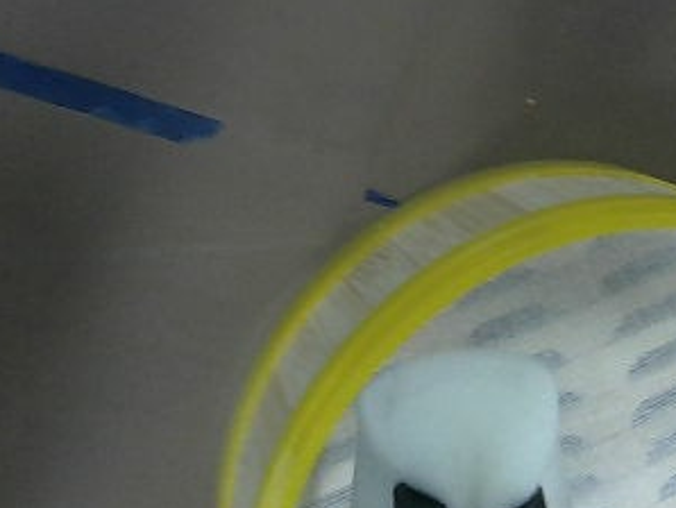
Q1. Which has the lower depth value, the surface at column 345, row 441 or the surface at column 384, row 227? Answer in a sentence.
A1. Between the surface at column 384, row 227 and the surface at column 345, row 441, the nearer to the camera turns out to be the surface at column 345, row 441.

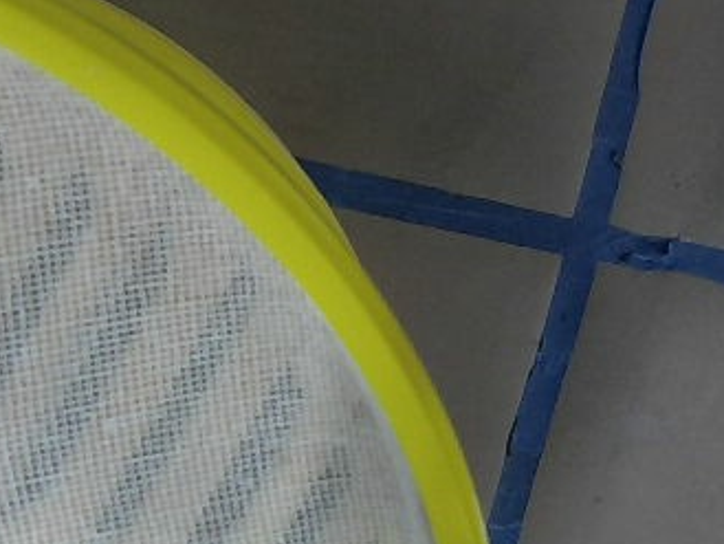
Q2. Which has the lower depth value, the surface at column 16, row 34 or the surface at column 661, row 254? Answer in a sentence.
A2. Between the surface at column 661, row 254 and the surface at column 16, row 34, the nearer to the camera turns out to be the surface at column 16, row 34.

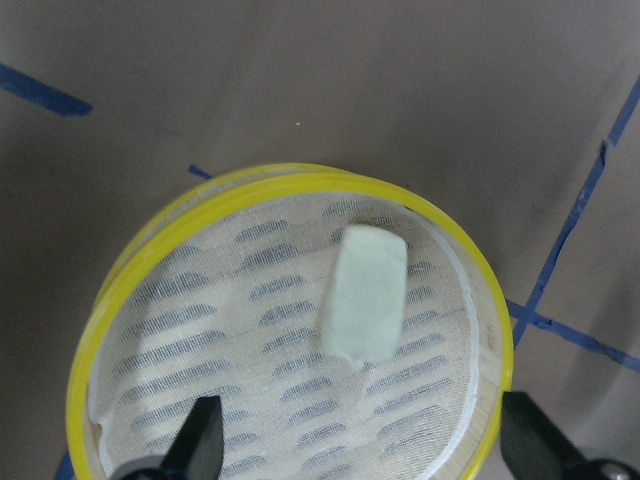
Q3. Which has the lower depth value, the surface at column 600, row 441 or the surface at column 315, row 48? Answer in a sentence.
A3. Between the surface at column 315, row 48 and the surface at column 600, row 441, the nearer to the camera turns out to be the surface at column 315, row 48.

